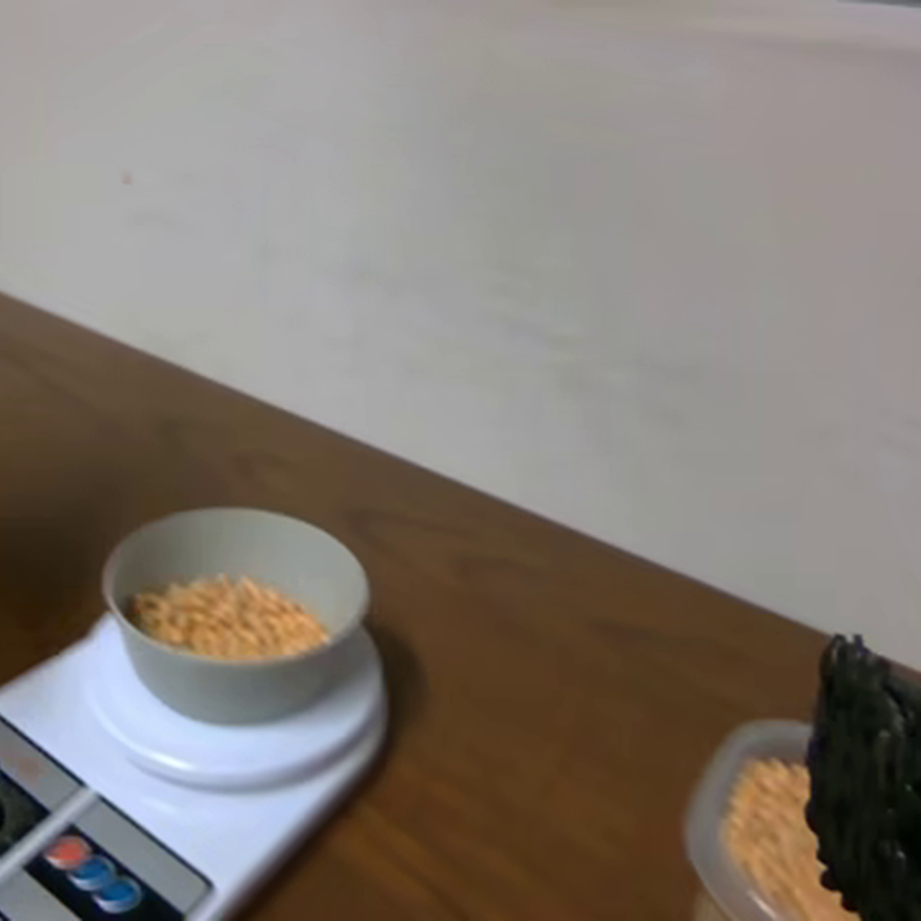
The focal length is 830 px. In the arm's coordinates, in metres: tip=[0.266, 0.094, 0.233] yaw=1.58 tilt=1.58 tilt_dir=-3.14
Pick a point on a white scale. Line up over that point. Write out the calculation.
White scale: at (167, 804)
Going straight down, the gripper lands: below the image
Gap right in the image ≈ -0.059 m
Gap up in the image ≈ 0.183 m
Image right, in the arm's axes = (cos(yaw), sin(yaw)) = (cos(1.58), sin(1.58)) = (-0.009, 1.000)
Image up, in the arm's axes = (-sin(yaw), cos(yaw)) = (-1.000, -0.009)
Move = gap right * image right + gap up * image up = -0.059 * (-0.009, 1.000) + 0.183 * (-1.000, -0.009) = (-0.182, -0.061) m
Goal = tip + move = (0.266, 0.094) + (-0.182, -0.061) = (0.084, 0.033) m
Length of the move = sqrt((-0.182)^2 + (-0.061)^2) = 0.192 m
Lined up already (within 0.02 m)? 0.192 >= 0.02, so no
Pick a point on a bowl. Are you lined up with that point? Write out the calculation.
Bowl: at (208, 541)
Going straight down, the gripper lands: below the image
Gap right in the image ≈ -0.068 m
Gap up in the image ≈ 0.304 m
Image right, in the arm's axes = (cos(yaw), sin(yaw)) = (cos(1.58), sin(1.58)) = (-0.009, 1.000)
Image up, in the arm's axes = (-sin(yaw), cos(yaw)) = (-1.000, -0.009)
Move = gap right * image right + gap up * image up = -0.068 * (-0.009, 1.000) + 0.304 * (-1.000, -0.009) = (-0.303, -0.071) m
Goal = tip + move = (0.266, 0.094) + (-0.303, -0.071) = (-0.037, 0.023) m
Length of the move = sqrt((-0.303)^2 + (-0.071)^2) = 0.311 m
Lined up (within 0.02 m)? 0.311 >= 0.02, so no
